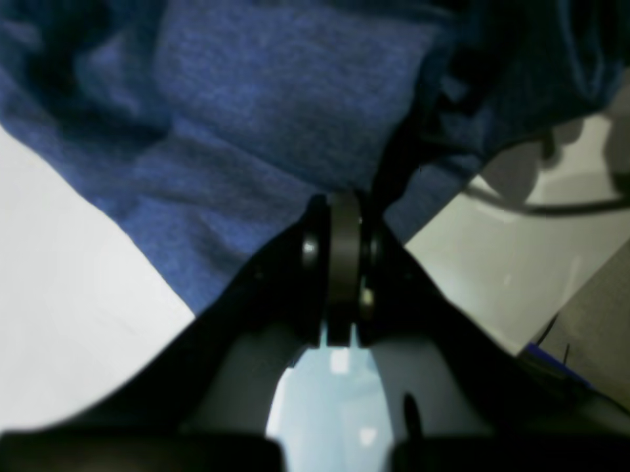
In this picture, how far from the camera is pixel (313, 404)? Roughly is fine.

~6 inches

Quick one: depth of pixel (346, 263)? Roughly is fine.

~4 inches

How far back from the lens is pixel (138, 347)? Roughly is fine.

~6 inches

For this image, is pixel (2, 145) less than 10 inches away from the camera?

yes

